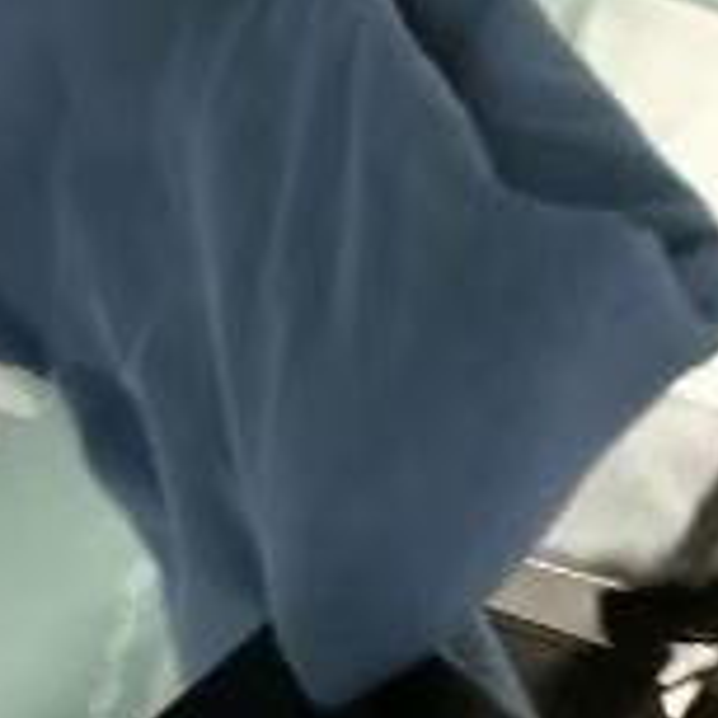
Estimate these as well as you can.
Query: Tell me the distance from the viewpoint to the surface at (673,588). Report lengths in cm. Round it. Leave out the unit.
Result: 46
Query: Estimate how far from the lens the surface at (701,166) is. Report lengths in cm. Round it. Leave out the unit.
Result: 39
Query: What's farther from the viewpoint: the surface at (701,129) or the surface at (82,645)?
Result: surface at (82,645)
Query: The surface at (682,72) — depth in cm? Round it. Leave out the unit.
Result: 38
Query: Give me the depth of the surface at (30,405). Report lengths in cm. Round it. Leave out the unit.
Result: 43
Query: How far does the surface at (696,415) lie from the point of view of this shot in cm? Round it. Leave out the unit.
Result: 43
